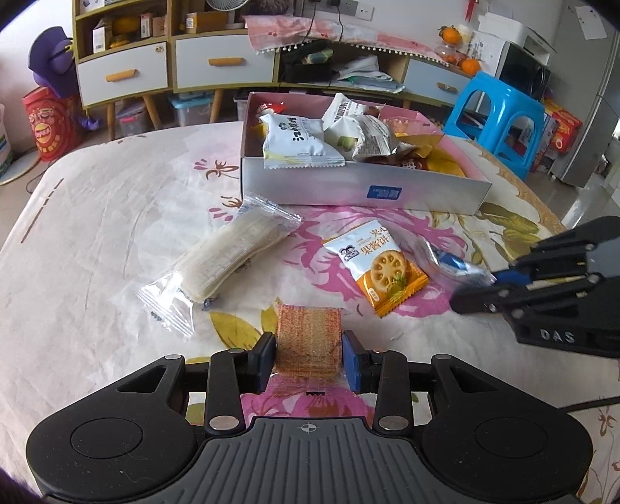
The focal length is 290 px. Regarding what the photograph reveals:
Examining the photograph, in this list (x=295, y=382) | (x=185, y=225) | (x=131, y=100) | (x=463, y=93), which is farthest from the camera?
(x=463, y=93)

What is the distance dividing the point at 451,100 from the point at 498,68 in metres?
0.345

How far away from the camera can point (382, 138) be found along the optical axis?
0.754ft

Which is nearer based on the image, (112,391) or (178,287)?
(112,391)

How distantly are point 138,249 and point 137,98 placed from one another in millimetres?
1103

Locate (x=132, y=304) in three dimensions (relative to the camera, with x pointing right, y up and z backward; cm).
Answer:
(-12.2, -2.4, -17.2)

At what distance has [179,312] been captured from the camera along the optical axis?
0.556 feet

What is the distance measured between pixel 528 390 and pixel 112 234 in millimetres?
355

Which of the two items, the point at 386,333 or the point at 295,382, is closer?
the point at 295,382

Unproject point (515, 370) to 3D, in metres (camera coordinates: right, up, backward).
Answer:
(0.151, -0.075, -0.164)

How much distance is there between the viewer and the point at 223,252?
0.611 ft

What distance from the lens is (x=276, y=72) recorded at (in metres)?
0.891

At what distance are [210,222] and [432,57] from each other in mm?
1264

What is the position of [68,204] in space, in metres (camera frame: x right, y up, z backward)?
(-0.259, 0.068, -0.224)

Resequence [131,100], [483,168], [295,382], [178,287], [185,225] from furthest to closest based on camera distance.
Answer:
[131,100] → [483,168] → [185,225] → [178,287] → [295,382]

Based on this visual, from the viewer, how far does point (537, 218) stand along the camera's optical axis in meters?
0.318

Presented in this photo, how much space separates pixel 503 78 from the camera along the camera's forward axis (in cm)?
96.1

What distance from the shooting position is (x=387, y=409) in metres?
0.066

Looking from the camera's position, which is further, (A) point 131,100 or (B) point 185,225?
(A) point 131,100

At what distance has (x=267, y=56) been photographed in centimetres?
83.1

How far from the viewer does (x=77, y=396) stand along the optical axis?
4.82 inches

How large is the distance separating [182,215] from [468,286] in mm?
234

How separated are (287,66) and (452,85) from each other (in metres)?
0.771
